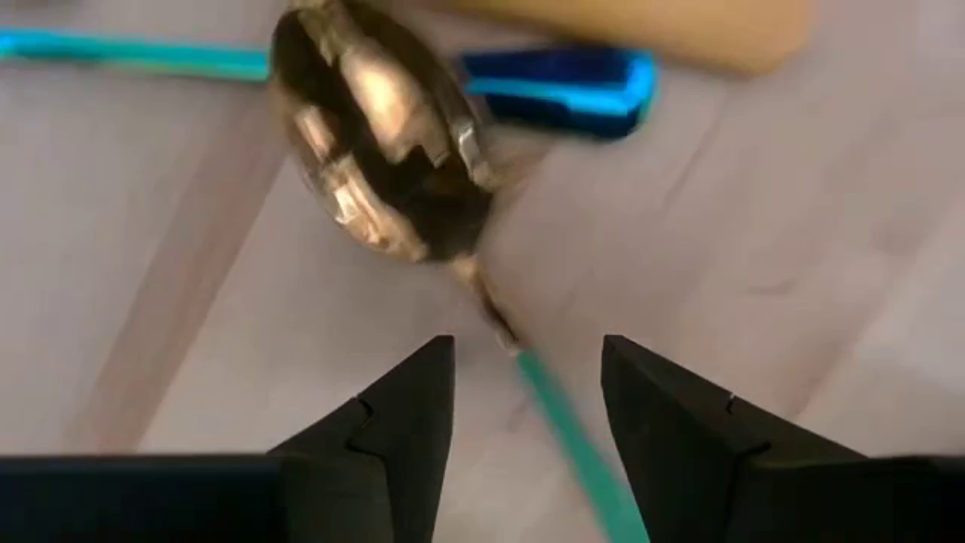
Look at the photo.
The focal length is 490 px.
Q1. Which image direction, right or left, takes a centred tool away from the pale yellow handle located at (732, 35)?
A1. left

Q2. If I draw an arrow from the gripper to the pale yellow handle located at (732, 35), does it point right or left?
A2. right

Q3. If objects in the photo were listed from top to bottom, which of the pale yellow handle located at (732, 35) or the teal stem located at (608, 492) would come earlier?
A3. the pale yellow handle

